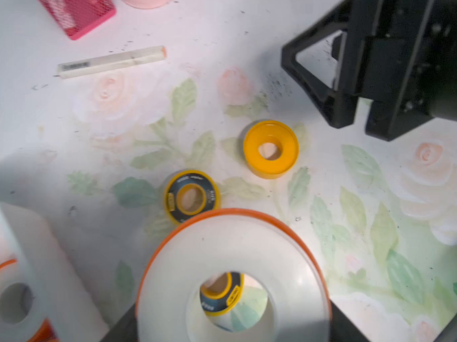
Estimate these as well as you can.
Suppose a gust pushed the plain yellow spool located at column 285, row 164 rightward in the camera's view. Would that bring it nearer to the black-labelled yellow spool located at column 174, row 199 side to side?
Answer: no
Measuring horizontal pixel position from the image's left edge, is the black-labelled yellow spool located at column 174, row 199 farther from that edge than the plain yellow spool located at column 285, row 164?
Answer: no
